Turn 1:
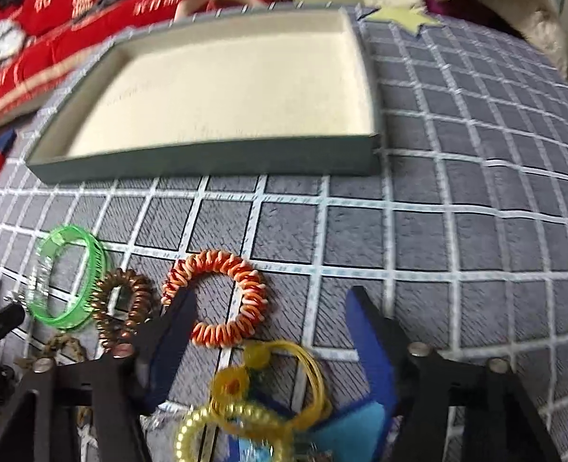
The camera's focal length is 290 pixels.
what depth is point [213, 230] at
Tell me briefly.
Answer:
17.1 centimeters.
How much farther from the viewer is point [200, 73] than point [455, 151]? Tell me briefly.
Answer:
7.2 centimeters farther.
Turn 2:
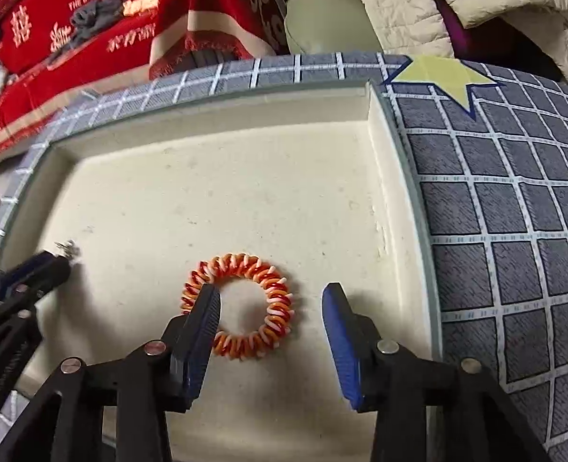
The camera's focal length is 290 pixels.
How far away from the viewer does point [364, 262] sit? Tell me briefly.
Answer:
Estimated at 14.7 centimeters.
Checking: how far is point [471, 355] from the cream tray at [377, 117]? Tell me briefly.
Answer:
Somewhere around 14.5 centimeters.
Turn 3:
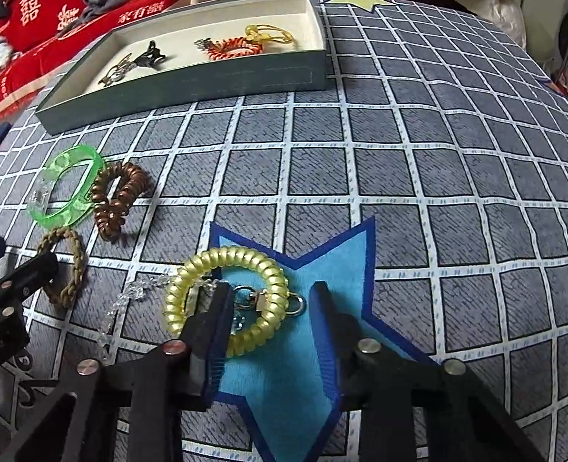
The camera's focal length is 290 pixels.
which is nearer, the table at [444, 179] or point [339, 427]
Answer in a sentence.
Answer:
The closer one is point [339, 427].
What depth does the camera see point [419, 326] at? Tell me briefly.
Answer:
Close to 11.9 centimeters.
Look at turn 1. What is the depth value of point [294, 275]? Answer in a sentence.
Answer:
The depth is 15.4 centimeters.
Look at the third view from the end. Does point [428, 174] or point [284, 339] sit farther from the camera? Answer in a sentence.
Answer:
Point [428, 174], it's more distant.
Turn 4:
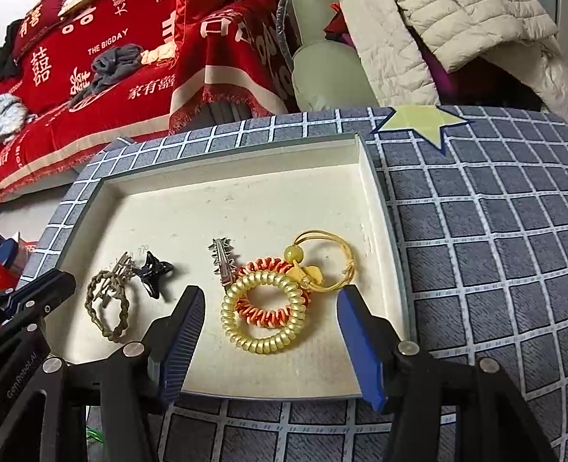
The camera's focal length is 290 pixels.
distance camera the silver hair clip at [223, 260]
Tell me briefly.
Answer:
Estimated at 21.6 centimeters.
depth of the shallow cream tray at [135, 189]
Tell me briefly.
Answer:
About 30.6 centimeters.
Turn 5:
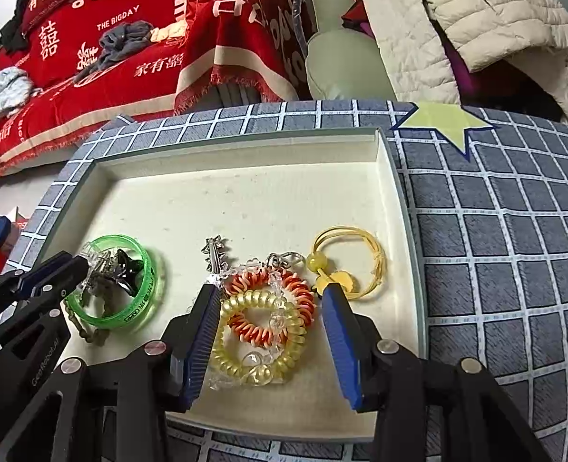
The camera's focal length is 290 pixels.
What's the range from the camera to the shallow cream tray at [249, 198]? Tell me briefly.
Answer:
Roughly 23.6 centimeters.
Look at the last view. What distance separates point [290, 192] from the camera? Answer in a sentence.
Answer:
The depth is 23.3 centimeters.
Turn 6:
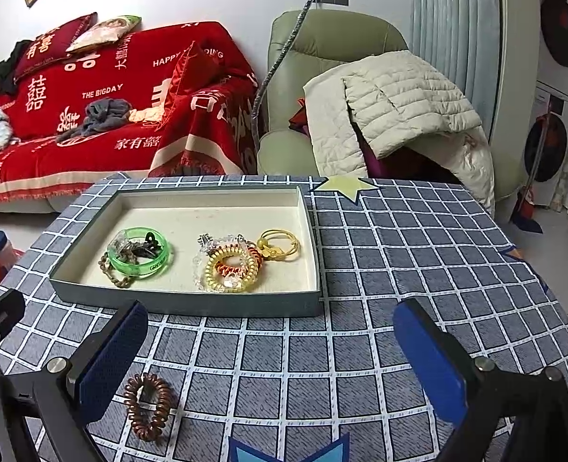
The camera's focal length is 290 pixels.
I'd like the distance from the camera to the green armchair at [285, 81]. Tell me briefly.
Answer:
115.3 centimeters, roughly.
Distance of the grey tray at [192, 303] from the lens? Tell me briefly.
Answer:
About 25.4 centimeters from the camera.
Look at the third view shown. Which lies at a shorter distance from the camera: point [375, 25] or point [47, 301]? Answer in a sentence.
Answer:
Point [47, 301] is in front.
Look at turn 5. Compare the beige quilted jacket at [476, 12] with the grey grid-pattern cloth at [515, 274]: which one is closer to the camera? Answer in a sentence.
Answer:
The grey grid-pattern cloth is closest.
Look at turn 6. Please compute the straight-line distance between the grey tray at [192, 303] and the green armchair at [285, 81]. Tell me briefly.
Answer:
About 115.0 centimeters apart.
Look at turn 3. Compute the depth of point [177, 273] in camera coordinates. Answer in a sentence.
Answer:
That's 14.3 centimeters.
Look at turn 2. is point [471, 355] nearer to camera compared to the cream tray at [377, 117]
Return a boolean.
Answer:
True
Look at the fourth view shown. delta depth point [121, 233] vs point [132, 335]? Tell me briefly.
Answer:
Roughly 7.6 centimeters farther from the camera.
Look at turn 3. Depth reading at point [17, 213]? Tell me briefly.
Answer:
Roughly 17.9 centimeters.
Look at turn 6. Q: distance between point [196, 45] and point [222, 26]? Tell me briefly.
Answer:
approx 68.7 centimeters
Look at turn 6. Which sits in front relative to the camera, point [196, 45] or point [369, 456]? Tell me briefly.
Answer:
Point [369, 456], it seems.
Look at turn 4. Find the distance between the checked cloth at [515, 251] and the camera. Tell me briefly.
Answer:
Approximately 18.1 centimeters.
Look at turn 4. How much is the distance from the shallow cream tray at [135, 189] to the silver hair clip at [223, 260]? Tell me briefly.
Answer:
~17.0 centimeters
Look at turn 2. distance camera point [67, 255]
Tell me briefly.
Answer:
Roughly 17.6 centimeters from the viewpoint.
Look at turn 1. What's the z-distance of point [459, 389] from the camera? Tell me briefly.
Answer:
6.3 centimeters from the camera.
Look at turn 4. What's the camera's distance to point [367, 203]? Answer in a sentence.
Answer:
That's 23.9 centimeters.
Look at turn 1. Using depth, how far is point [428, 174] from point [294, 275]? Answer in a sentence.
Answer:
My estimate is 10.9 centimeters.
